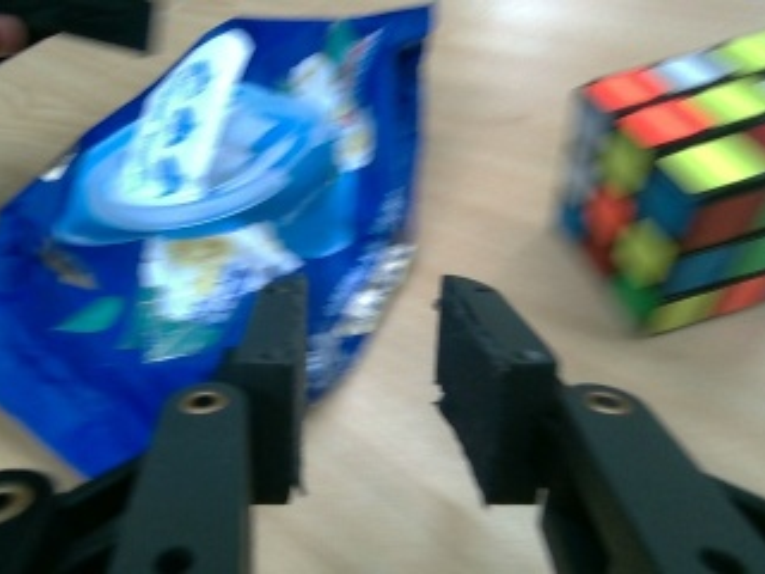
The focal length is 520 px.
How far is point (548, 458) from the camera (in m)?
0.073
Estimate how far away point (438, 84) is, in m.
0.269
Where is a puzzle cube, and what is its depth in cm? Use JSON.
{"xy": [699, 218], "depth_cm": 12.3}
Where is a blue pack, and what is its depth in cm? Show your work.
Pixel: (235, 185)
Opposite edges: (24, 424), (417, 75)
Size in pixels = √((417 − 24)² + (424 − 75)²) = 526 px
Real size ≈ 18.9 cm
Depth = focal length × real size / size in pixels = 520 × 18.9 / 526 = 18.7 cm
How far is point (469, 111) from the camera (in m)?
0.249
